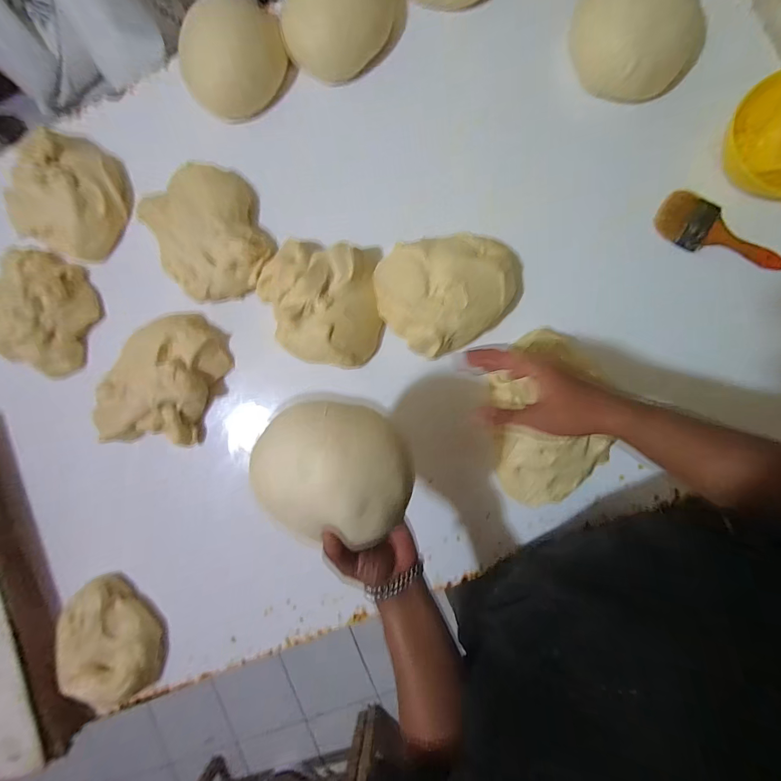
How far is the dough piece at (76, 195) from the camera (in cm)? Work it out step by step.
Edge pixels: (10, 170), (129, 220)
Physical size ≈ 21.1 cm
Apparent size = √((129 − 10)² + (220 − 170)²) = 129 px
Focal length ≈ 380 px
Depth = focal length × physical size / apparent size = 380 × 21.1 / 129 = 62.2 cm
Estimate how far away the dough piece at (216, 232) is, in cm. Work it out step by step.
Edge pixels: (179, 168), (243, 297)
Physical size ≈ 23.1 cm
Apparent size = √((243 − 179)² + (297 − 168)²) = 144 px
Depth = focal length × physical size / apparent size = 380 × 23.1 / 144 = 61.0 cm
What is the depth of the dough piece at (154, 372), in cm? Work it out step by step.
Edge pixels: (97, 387), (222, 387)
Physical size ≈ 20.3 cm
Apparent size = 222 − 97 = 125 px
Depth = focal length × physical size / apparent size = 380 × 20.3 / 125 = 61.7 cm
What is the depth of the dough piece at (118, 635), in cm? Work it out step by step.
Edge pixels: (110, 572), (109, 713)
Physical size ≈ 23.7 cm
Apparent size = √((110 − 109)² + (713 − 572)²) = 141 px
Depth = focal length × physical size / apparent size = 380 × 23.7 / 141 = 63.9 cm
